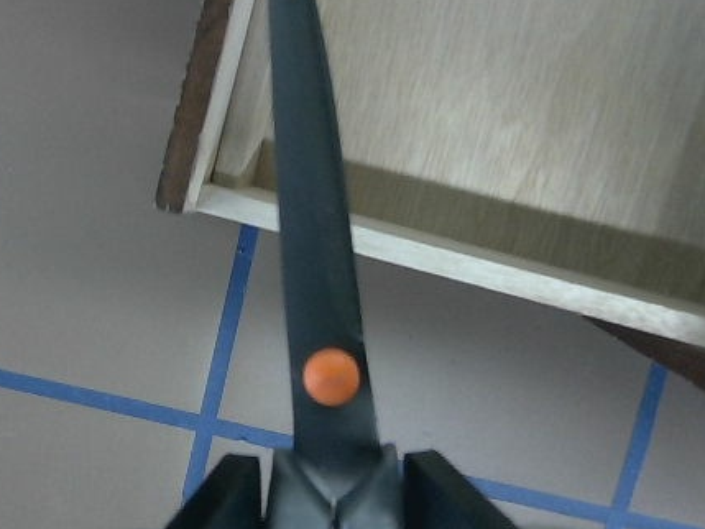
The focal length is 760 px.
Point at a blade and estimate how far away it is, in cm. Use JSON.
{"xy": [336, 439], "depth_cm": 14.4}
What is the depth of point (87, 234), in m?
0.417
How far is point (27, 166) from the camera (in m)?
0.413
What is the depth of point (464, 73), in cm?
28.8
